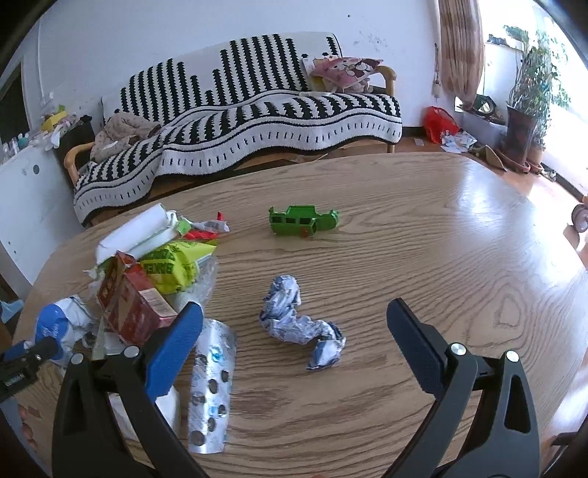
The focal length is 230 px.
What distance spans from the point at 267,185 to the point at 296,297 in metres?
0.23

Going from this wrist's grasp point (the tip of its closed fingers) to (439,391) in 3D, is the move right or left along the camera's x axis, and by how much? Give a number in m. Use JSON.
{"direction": "right", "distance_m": 0.048}

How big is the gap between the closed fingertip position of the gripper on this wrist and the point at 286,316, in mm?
42

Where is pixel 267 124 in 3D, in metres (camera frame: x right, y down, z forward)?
(-0.105, -0.449, 0.781)

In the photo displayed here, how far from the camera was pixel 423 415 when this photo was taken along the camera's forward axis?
4.36 inches

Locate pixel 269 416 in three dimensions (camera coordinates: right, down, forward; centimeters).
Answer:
(-1.9, 13.0, 13.0)

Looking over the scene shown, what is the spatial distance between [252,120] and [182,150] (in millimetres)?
294

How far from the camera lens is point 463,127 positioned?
172.7 centimetres

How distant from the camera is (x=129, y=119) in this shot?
0.90m

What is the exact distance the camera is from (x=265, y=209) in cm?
31.8

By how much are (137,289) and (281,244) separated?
0.16 m

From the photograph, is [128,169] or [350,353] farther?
[128,169]

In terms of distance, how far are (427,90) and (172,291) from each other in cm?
241.7

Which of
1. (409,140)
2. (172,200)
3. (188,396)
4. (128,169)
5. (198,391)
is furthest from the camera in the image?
(409,140)

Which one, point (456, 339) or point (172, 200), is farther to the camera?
point (172, 200)

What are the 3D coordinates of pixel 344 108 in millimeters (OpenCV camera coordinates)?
(207, -554, 813)

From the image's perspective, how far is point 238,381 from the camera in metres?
0.15

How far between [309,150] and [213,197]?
0.62m

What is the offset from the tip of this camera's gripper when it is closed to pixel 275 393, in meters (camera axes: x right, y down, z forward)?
(-0.016, 0.080, 0.015)

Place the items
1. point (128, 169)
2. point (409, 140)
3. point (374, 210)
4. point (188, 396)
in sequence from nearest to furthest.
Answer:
point (188, 396) → point (374, 210) → point (128, 169) → point (409, 140)

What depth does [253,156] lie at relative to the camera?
0.84 meters

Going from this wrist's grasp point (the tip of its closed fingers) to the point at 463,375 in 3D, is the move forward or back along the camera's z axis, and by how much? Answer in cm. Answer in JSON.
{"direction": "back", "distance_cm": 8.2}

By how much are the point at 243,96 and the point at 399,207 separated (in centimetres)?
120.2

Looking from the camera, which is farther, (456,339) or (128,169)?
(128,169)

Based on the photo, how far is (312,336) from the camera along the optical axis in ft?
0.51

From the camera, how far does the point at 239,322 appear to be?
0.19 m

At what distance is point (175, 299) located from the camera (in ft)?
0.57
